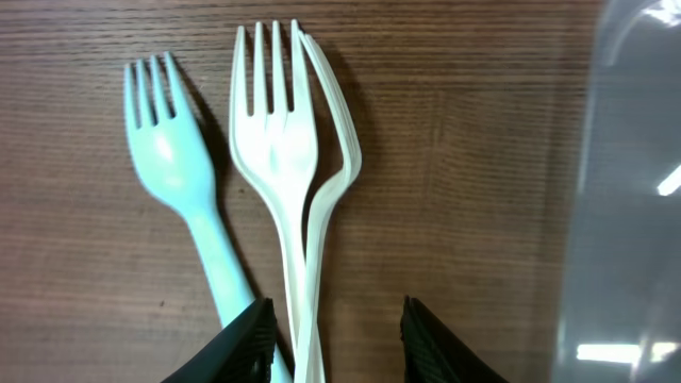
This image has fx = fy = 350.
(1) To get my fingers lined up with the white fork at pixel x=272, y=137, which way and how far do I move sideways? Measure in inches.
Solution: 0.8 in left
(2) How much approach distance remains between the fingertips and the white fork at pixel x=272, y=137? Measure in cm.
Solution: 3.6 cm
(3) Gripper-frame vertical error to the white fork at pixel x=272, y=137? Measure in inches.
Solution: 1.5 in up
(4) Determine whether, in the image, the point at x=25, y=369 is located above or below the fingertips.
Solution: below
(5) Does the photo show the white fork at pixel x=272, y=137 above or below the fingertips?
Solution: above
